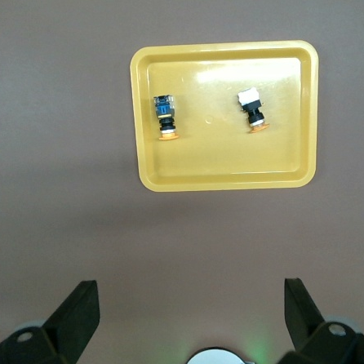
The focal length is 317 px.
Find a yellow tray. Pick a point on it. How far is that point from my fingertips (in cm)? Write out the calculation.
Where the fingertips would meet: pixel (191, 285), depth ≈ 16.4 cm
Yellow tray: pixel (145, 176), depth ≈ 59.9 cm
Forward = object depth - fingertip depth = 59.9 - 16.4 = 43.5 cm
Right of the fingertips ≈ -11.7 cm
Down from the fingertips ≈ -4.8 cm
Distance = √(forward² + right² + down²) = √(43.5² + (-11.7)² + (-4.8)²) = 45.3 cm
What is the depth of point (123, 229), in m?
0.65
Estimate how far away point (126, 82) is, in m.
0.59
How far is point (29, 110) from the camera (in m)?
0.60
